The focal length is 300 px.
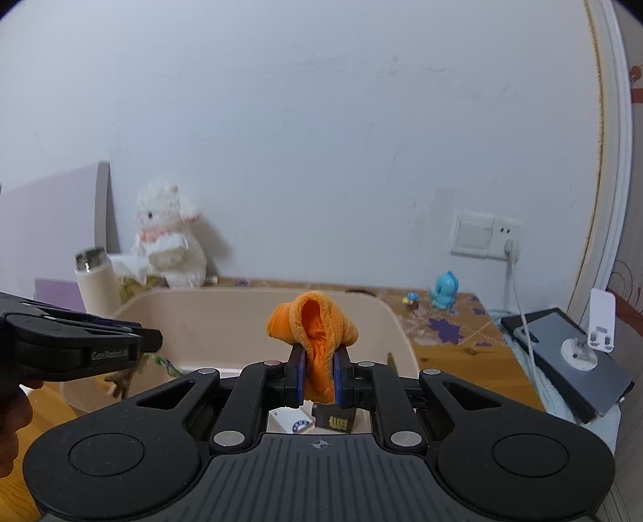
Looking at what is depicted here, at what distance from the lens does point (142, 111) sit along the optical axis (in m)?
0.504

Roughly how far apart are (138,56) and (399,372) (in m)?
0.791

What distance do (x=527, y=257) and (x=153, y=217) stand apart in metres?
0.789

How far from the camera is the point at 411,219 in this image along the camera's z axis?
1.848 feet

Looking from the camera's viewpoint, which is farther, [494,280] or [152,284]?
[494,280]

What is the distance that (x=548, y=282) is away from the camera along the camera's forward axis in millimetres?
580

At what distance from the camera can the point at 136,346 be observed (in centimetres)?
13.5

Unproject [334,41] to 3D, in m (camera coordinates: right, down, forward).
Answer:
(0.030, -0.450, 0.428)

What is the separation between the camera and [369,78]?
45.7cm

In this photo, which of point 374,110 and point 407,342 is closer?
point 407,342

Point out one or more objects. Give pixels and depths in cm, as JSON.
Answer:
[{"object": "dark box", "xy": [336, 420], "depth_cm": 28.6}, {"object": "blue toy", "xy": [444, 290], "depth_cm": 52.9}, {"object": "beige bin", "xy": [225, 317], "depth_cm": 34.4}, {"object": "white packet", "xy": [291, 422], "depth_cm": 29.0}, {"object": "wall socket", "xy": [484, 237], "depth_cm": 55.4}, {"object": "wooden worktop", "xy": [450, 333], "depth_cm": 47.0}]

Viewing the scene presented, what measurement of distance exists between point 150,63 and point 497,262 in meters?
0.890

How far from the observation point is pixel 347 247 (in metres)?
0.602

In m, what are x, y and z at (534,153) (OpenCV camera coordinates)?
(0.452, -0.270, 0.466)

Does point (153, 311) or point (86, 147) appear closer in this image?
point (153, 311)

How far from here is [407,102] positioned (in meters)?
0.468

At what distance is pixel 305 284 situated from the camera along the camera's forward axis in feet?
2.074

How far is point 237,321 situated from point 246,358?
0.054 metres
